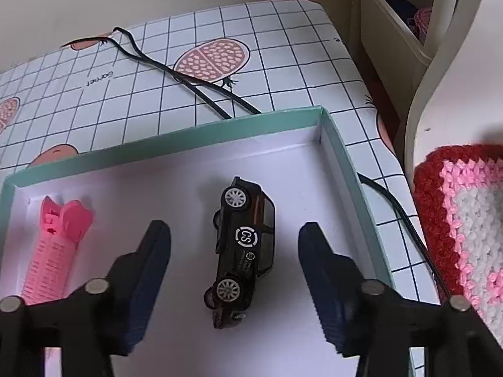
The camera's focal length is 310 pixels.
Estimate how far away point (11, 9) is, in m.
0.352
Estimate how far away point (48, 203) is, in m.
0.170
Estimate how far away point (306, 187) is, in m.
0.177
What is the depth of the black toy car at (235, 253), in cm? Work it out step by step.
Real size: about 2.7 cm
Opposite edges: (215, 251), (273, 258)
Apparent size = sqrt((273 - 215)^2 + (258 - 251)^2) = 58 px
Depth = focal length * real size / apparent size = 310 * 2.7 / 58 = 14.4 cm
